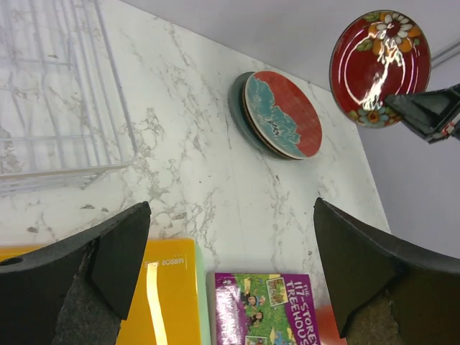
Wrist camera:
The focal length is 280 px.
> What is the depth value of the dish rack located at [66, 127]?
About 37.4 centimetres
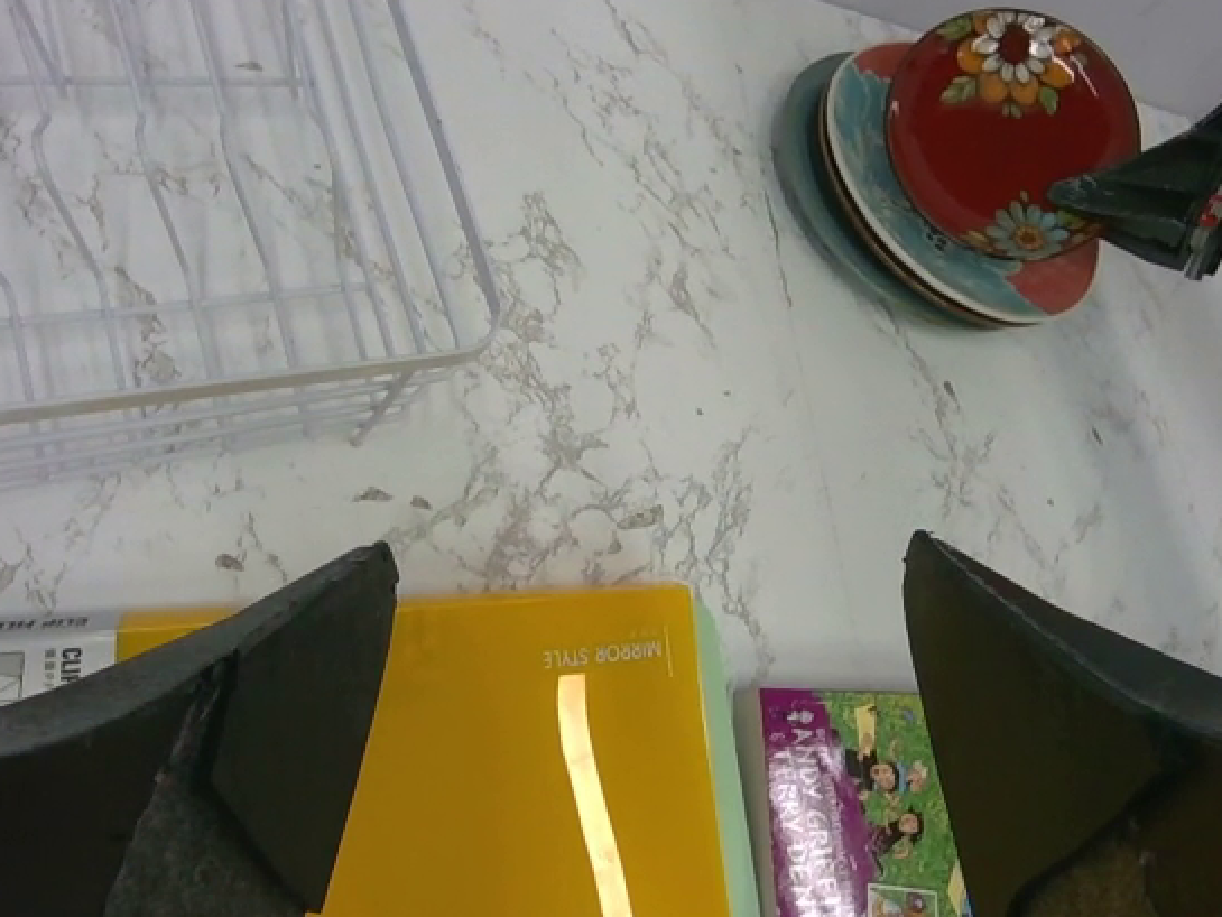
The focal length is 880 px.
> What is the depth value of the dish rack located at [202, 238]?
About 38.6 centimetres
